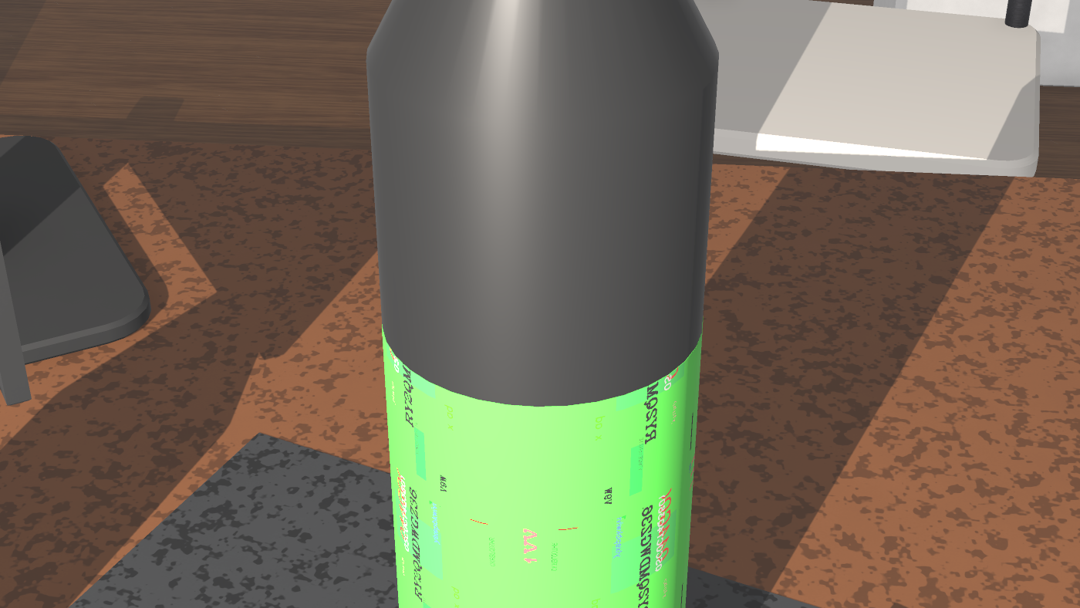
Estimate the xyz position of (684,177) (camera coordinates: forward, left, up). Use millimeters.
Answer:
(391, -35, 31)

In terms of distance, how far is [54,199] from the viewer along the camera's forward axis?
0.81m

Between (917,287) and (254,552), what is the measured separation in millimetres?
342

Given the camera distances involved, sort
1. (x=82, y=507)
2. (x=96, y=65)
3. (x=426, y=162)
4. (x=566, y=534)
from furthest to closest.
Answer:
(x=96, y=65) > (x=82, y=507) > (x=566, y=534) > (x=426, y=162)

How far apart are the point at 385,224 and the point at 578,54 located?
7.4 cm

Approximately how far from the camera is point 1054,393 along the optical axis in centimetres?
68.5

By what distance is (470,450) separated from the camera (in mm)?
418

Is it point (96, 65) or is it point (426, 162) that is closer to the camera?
point (426, 162)

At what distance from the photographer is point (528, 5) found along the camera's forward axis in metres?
0.36

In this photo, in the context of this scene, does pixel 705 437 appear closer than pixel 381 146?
No

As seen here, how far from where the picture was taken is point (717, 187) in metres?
0.85

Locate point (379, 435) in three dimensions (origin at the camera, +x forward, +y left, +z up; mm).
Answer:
(659, 66, -54)

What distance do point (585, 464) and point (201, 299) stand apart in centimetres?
37.6

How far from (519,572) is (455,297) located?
85mm

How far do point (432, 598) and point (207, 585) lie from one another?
154 millimetres

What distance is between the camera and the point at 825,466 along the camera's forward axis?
64.1 centimetres

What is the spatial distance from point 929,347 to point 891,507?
0.390ft

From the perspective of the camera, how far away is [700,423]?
2.184ft

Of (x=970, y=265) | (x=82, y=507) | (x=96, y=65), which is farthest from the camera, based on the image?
(x=96, y=65)

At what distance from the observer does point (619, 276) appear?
391 millimetres

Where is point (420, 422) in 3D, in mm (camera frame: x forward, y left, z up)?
(426, 31, -31)

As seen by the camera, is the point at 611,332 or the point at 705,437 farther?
the point at 705,437

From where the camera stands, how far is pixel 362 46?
311.6 cm
